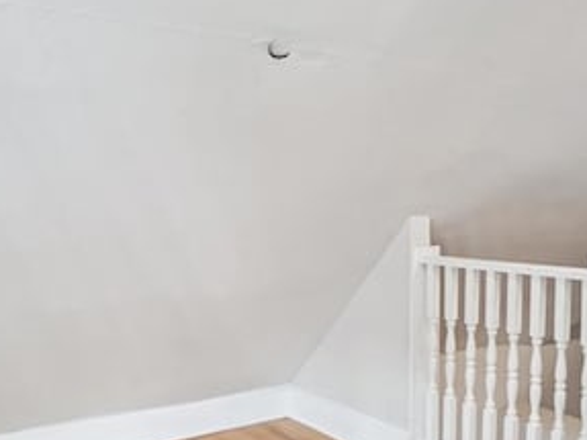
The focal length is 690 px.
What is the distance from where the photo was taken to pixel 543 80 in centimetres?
281

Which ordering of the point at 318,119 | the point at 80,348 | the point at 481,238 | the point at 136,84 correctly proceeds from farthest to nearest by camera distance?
1. the point at 481,238
2. the point at 80,348
3. the point at 318,119
4. the point at 136,84

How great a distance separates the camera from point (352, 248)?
3.17 meters

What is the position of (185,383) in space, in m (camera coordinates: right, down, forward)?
(-0.52, 0.80, 3.46)

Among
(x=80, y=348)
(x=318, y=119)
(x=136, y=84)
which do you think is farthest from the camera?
(x=80, y=348)

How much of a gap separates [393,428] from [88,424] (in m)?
1.41

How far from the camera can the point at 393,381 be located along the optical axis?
3236mm

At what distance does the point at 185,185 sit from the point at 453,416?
5.04 feet

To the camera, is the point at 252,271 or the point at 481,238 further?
the point at 481,238

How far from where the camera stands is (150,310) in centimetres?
298

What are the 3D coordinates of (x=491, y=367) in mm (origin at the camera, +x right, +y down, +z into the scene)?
(818, 602, 2829)

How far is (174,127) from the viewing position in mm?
2269

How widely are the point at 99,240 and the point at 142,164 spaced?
1.30 feet

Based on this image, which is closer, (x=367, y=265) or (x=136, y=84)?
(x=136, y=84)

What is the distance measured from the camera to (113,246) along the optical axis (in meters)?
2.64

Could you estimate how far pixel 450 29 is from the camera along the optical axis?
237cm

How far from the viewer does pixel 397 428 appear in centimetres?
319

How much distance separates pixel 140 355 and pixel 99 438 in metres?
0.50

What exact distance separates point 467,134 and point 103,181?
148cm

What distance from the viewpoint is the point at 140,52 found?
200 centimetres

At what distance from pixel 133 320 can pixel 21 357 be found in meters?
0.45

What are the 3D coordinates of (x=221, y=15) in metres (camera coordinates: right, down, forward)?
(-0.20, -0.59, 1.99)

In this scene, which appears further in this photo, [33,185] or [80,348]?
[80,348]
